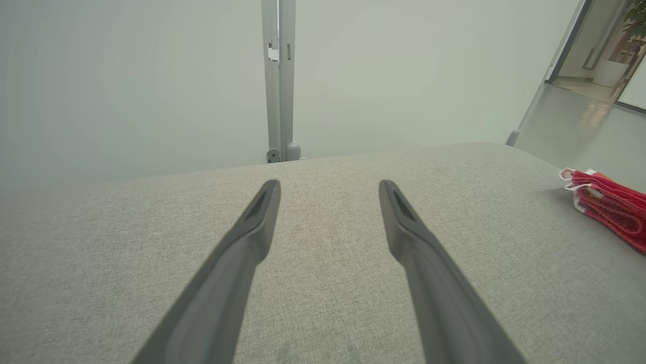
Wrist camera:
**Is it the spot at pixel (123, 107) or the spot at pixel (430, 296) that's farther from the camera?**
the spot at pixel (123, 107)

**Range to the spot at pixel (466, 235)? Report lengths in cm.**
27.6 cm

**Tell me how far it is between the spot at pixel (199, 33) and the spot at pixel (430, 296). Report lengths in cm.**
60.3 cm

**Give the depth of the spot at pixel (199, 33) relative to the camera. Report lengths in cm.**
49.2 cm

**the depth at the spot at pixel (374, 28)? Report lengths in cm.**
61.3 cm

